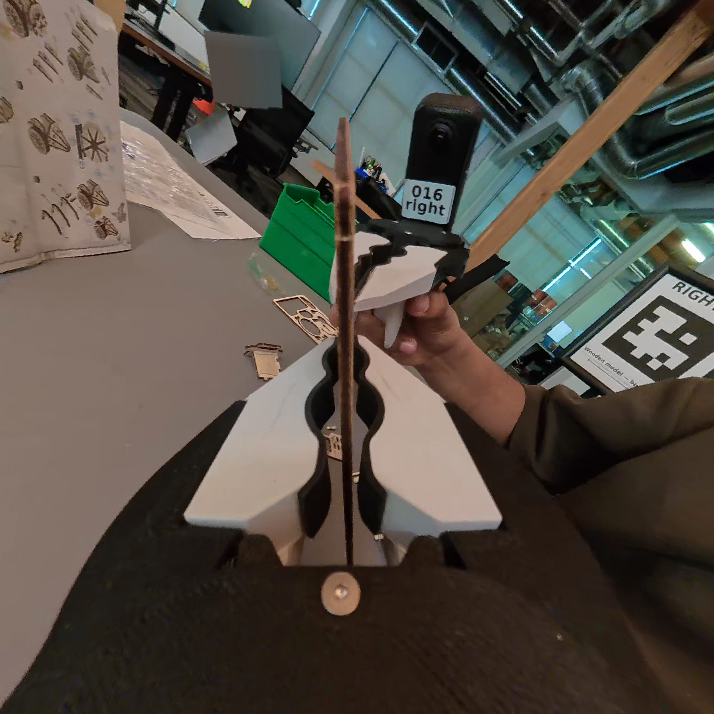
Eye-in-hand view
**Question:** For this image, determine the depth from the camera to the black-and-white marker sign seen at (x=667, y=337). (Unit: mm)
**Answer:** 750

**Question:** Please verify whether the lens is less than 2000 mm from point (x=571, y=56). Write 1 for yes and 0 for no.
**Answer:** 0

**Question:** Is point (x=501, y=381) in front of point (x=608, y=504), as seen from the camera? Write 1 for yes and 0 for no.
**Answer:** 0

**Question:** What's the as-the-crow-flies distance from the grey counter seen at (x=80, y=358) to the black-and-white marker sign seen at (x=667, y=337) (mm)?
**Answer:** 1015

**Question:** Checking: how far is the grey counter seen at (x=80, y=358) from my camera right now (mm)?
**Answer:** 200

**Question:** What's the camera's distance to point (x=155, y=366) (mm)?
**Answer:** 233

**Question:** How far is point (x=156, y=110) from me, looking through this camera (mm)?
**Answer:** 2522

